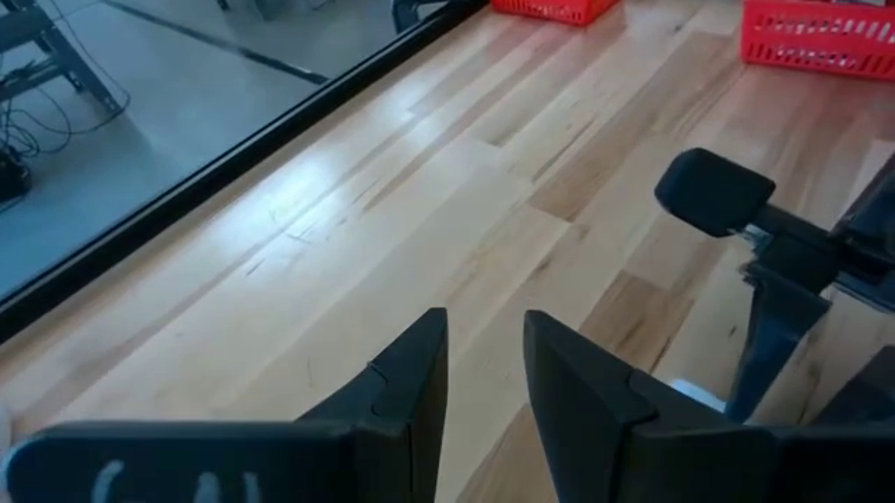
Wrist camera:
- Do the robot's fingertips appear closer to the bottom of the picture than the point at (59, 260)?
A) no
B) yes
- B) yes
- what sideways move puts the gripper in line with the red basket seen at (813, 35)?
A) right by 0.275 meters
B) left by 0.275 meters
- A) right by 0.275 meters
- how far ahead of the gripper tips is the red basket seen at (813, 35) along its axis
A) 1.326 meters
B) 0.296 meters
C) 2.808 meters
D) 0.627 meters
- B) 0.296 meters
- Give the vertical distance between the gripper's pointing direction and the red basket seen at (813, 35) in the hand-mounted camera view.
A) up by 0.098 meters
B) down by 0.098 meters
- A) up by 0.098 meters
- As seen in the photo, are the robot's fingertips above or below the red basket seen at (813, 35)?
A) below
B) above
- A) below
